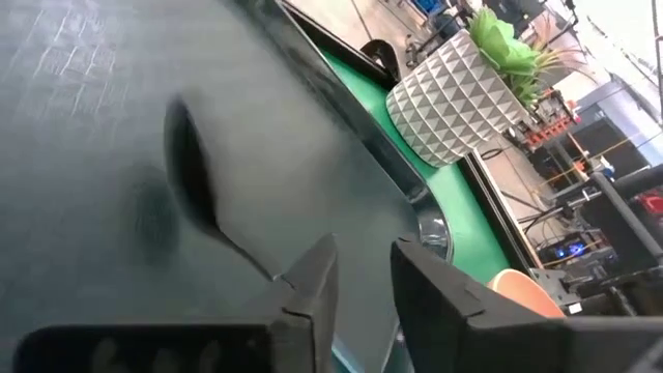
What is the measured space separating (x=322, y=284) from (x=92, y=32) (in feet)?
0.701

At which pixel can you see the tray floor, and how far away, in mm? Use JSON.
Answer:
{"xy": [93, 114], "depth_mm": 166}

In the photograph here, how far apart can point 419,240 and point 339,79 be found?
6.91 inches

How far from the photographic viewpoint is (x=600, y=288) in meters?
0.391

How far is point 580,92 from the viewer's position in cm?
462.4

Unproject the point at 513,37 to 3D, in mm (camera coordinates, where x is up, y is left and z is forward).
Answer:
(178, -209, 388)

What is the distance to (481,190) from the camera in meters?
0.514

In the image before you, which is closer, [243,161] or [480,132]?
[243,161]

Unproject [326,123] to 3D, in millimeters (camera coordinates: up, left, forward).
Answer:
(63, 7, 318)

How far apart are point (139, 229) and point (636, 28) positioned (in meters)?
5.926

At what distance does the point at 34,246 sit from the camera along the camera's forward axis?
0.124 meters

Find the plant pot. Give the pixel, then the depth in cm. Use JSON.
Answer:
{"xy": [455, 104], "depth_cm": 39.3}

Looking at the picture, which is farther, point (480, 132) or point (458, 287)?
point (480, 132)

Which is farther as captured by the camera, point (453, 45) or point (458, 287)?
point (453, 45)

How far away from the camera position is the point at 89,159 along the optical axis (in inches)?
6.06

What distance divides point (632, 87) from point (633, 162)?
0.956 metres

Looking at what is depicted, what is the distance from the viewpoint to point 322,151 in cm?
28.9

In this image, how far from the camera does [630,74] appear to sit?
13.989ft

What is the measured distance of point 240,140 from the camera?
0.229 meters
